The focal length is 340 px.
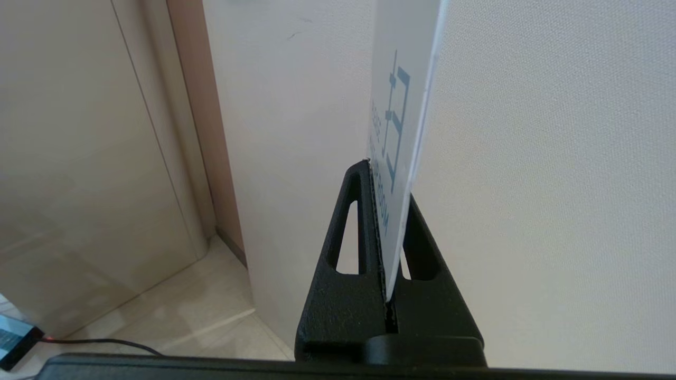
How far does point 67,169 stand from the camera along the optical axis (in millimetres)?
677

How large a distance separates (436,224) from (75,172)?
0.730 m

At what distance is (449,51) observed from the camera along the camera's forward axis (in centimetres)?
25.0

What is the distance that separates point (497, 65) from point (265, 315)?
0.838m

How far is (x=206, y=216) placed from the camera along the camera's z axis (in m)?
1.061

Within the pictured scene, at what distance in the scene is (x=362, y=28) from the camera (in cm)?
29.3

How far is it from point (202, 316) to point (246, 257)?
0.278 meters

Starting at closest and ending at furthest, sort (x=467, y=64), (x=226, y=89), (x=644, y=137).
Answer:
1. (x=644, y=137)
2. (x=467, y=64)
3. (x=226, y=89)

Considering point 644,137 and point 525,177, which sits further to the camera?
point 525,177

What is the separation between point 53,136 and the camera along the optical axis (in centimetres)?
63.1

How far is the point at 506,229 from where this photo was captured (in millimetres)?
291

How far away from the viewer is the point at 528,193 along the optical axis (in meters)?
0.261

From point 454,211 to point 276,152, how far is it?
28.3 cm

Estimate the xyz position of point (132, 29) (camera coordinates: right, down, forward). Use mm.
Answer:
(-390, -309, 636)

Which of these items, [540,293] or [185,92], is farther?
[185,92]

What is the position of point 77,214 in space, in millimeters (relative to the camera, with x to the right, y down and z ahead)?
(-570, 47, 735)

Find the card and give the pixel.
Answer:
[398, 138]

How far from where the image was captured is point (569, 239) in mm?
255
